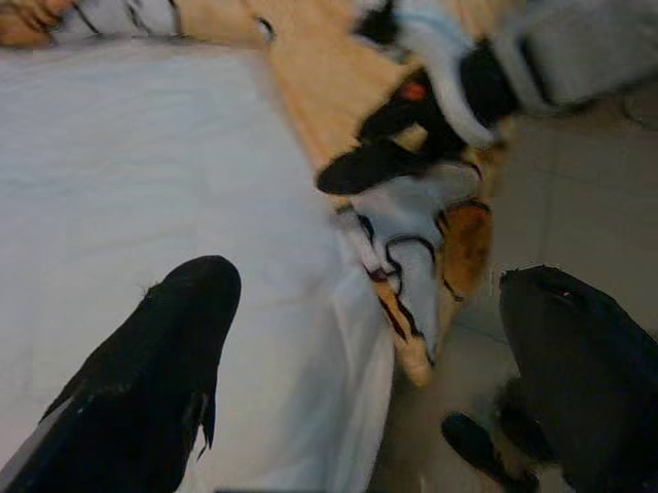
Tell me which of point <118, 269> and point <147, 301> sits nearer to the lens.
point <147, 301>
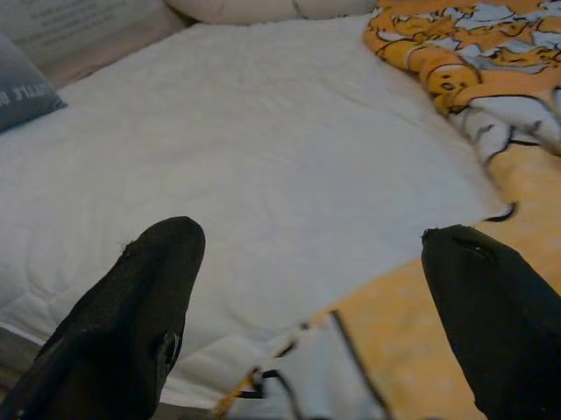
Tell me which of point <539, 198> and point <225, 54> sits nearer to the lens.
point <539, 198>
